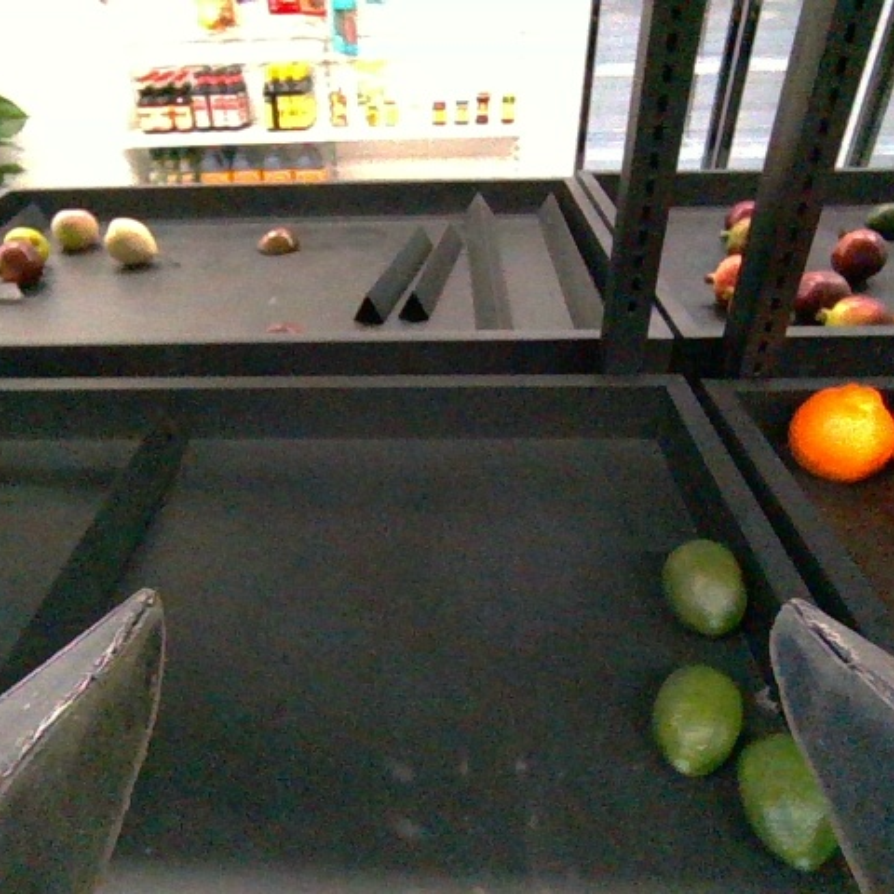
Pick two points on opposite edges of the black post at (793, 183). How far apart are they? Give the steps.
True size ≈ 5.7 cm
Opposite edges: (762, 175), (822, 192)
Size in pixels = √((822 - 762)² + (192 - 175)²) = 62 px
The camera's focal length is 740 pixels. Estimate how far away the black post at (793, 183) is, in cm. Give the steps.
Depth = focal length × true size / size in pixels = 740 × 5.7 / 62 = 68.0 cm
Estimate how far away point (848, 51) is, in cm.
63.7
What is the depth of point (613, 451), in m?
0.836
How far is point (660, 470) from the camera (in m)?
0.807
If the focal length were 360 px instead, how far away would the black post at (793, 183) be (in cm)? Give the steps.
Depth = focal length × true size / size in pixels = 360 × 5.7 / 62 = 33.1 cm
